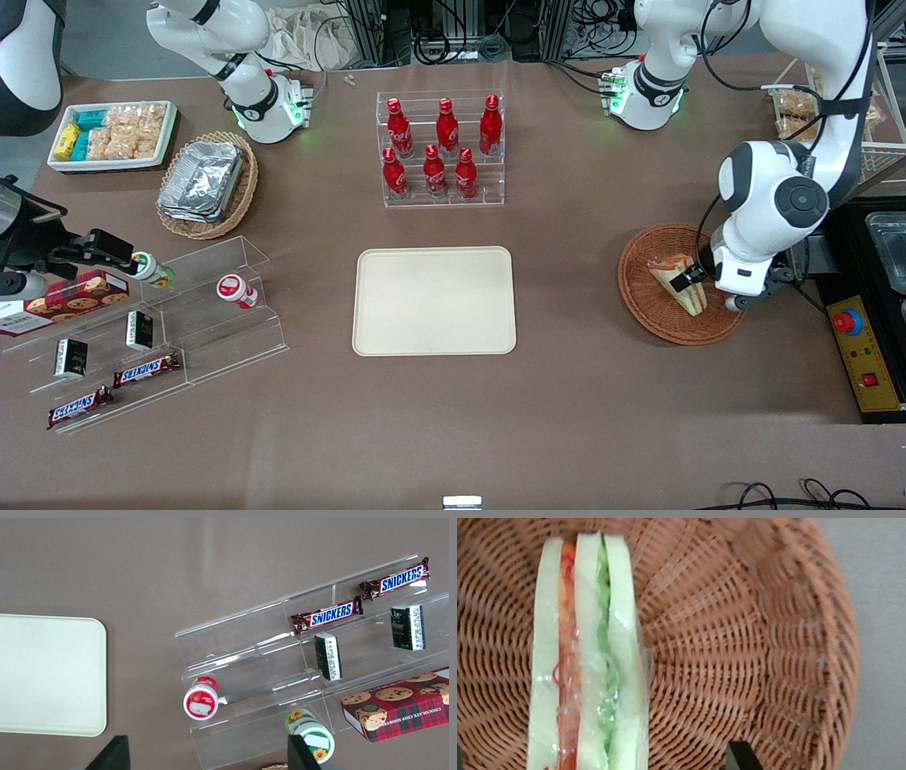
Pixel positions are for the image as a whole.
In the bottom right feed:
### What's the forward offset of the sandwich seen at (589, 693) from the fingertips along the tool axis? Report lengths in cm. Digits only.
3.8

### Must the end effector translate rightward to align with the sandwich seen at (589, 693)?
no

